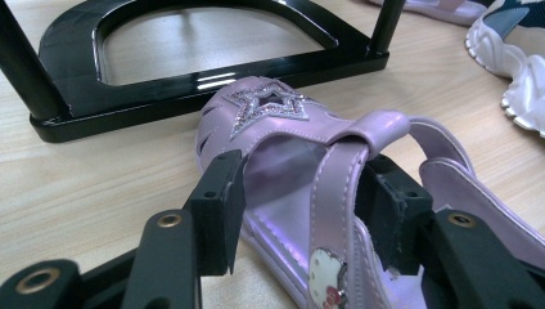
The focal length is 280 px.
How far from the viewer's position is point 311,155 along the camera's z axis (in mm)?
160

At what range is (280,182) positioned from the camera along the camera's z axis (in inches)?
5.67

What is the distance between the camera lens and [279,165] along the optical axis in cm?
15.4

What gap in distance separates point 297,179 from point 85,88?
0.15 metres

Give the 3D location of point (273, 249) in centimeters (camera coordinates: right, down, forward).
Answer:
(0.0, 4.0, 11.9)

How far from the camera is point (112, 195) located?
14.3 centimetres

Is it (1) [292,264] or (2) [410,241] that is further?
(1) [292,264]

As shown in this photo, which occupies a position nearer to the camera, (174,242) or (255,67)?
(174,242)

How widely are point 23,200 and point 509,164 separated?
0.28 metres

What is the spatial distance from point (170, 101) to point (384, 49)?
18.5cm

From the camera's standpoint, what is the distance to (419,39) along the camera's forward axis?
30.3cm

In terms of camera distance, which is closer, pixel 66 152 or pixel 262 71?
pixel 66 152

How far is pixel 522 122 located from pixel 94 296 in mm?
266

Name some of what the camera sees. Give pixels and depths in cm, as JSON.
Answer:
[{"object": "glittery star", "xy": [270, 106], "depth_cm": 10.9}]

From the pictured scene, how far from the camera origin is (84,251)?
0.403 feet

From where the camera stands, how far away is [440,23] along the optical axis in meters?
0.34

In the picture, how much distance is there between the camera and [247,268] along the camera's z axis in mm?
123

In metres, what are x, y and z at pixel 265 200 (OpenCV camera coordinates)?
(-0.004, 0.022, 0.133)
